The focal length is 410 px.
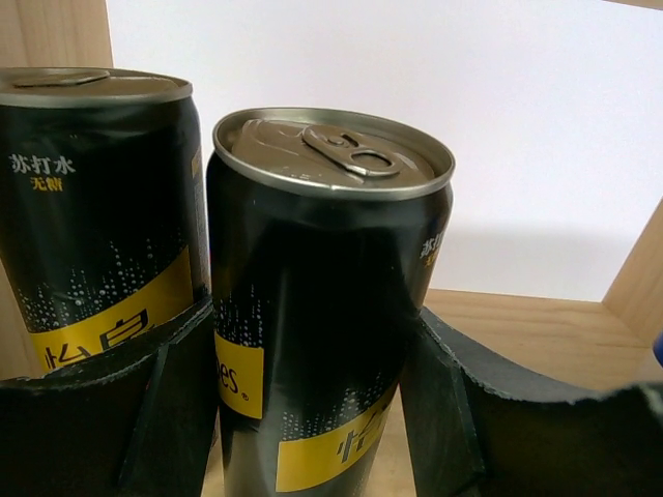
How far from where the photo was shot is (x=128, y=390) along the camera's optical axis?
0.070 m

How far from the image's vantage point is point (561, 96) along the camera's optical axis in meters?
0.250

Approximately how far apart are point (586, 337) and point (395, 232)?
27.6 cm

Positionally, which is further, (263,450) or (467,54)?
(467,54)

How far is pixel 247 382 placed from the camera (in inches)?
3.94

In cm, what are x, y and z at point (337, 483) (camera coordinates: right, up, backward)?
(0.2, -7.0, -12.2)

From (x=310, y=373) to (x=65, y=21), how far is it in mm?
191

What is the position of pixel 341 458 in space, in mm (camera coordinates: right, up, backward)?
(3, -58, -114)

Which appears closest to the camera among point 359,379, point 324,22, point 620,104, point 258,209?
point 258,209

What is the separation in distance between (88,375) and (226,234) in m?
0.035

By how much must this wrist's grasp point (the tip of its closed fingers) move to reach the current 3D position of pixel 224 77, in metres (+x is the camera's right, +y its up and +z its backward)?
(-0.058, 0.122, -0.093)

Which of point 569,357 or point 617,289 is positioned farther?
point 617,289

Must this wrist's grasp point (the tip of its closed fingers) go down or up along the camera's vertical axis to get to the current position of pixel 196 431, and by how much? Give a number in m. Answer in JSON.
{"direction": "down", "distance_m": 0.029}

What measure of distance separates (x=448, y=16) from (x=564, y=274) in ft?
0.710

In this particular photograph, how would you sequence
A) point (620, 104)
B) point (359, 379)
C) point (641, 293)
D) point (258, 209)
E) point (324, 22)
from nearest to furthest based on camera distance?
point (258, 209)
point (359, 379)
point (324, 22)
point (620, 104)
point (641, 293)

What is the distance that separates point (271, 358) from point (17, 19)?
6.30 inches

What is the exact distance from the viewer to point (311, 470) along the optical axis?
11.3cm

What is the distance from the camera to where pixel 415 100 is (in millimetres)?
251

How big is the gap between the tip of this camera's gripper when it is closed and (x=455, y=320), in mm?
165

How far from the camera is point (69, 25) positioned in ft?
0.595

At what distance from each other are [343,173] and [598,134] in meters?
0.260

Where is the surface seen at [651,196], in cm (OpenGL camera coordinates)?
(23.0, 3.9, -28.6)

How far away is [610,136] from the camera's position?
10.38 inches

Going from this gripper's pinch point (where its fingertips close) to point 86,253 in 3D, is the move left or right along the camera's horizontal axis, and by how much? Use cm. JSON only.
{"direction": "left", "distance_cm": 5.3}

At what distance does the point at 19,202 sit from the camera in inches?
3.50

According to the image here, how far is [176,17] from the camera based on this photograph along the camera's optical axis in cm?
22.4
